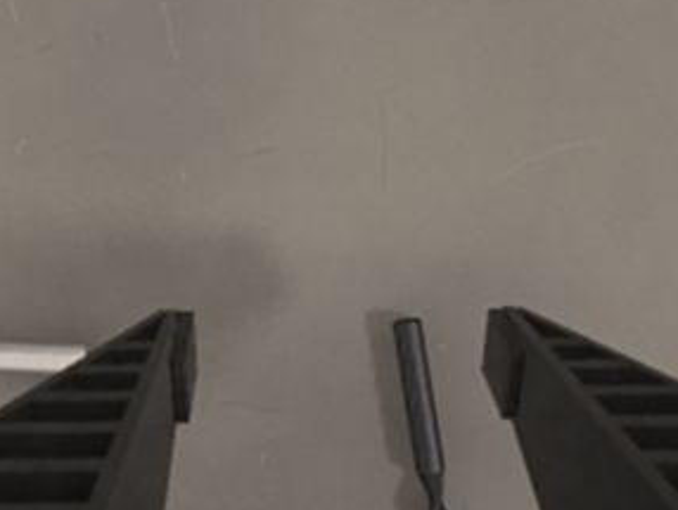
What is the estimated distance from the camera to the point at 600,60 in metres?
0.171

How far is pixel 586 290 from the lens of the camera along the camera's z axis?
0.172 metres

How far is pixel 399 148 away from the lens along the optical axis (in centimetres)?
17.6

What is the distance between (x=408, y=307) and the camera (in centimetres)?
17.7

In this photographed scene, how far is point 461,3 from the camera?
17.4cm

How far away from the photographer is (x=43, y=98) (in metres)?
0.187

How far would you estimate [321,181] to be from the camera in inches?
7.04

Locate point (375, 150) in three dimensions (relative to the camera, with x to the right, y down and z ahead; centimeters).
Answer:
(0.8, -2.3, 17.7)

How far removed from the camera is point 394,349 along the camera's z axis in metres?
0.177

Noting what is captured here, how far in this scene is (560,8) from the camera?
0.171 m
